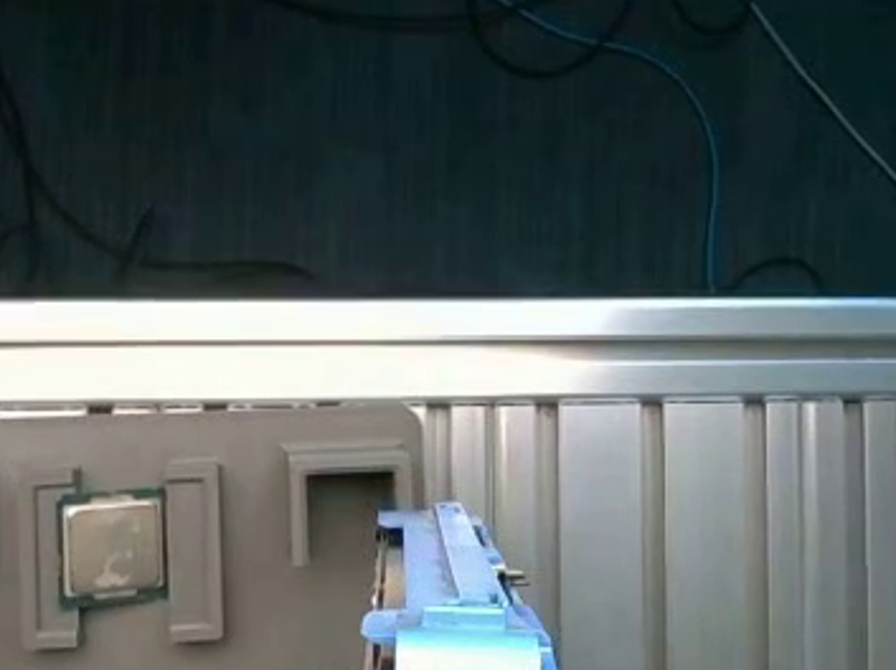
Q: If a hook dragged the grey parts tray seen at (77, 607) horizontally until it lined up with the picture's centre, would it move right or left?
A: right
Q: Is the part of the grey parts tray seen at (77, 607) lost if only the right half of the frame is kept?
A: yes
